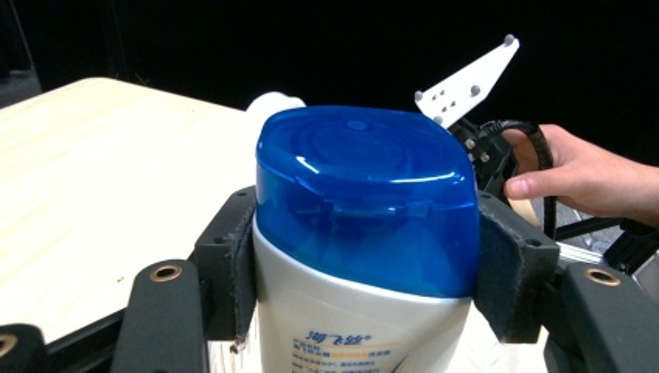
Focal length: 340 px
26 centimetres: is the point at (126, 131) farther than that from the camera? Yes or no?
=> Yes.
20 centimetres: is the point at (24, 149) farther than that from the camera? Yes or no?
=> Yes.
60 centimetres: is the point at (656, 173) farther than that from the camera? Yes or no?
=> No.
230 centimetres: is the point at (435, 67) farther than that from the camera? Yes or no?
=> No.
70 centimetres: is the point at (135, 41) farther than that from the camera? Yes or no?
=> Yes.
